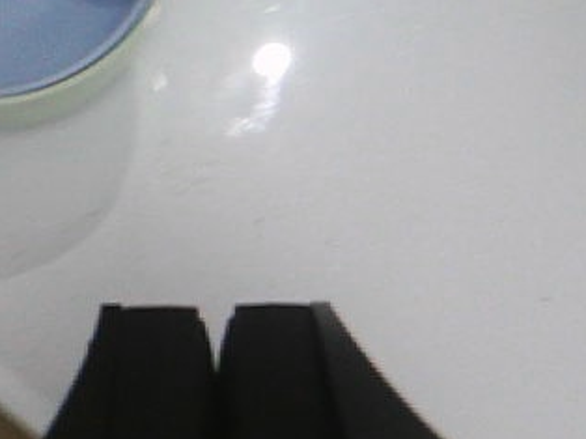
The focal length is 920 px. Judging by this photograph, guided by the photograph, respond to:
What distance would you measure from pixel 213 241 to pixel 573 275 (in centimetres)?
14.8

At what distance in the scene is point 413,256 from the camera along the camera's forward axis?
0.389 meters

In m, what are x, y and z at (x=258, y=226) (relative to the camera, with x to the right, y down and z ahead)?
(-0.014, 0.003, 0.385)

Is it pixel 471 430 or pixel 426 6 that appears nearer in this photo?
pixel 471 430

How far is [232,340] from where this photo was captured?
111 mm

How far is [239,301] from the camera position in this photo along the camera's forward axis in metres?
0.371

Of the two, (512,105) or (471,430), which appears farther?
(512,105)

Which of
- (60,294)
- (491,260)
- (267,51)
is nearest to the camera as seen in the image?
(60,294)

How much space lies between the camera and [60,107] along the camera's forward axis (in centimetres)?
36.3

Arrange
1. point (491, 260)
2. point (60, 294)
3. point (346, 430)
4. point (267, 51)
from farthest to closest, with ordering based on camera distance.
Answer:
point (267, 51), point (491, 260), point (60, 294), point (346, 430)

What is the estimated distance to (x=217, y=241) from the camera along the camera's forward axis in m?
0.379

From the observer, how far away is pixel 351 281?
1.251 ft

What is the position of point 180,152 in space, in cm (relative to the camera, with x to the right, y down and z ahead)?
(-4.8, -2.9, 39.3)

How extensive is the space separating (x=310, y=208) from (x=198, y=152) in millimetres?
54

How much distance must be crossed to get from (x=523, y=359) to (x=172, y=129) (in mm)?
170

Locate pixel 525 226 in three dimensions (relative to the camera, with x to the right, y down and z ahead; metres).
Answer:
(0.097, 0.002, 0.402)

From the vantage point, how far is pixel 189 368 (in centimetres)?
10.2

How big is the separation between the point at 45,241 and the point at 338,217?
0.122 m

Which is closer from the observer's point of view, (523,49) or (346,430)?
(346,430)

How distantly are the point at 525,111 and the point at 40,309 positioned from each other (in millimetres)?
230

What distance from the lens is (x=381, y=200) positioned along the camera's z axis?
397mm

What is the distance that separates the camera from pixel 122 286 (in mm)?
366

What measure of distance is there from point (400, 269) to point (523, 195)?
66 millimetres
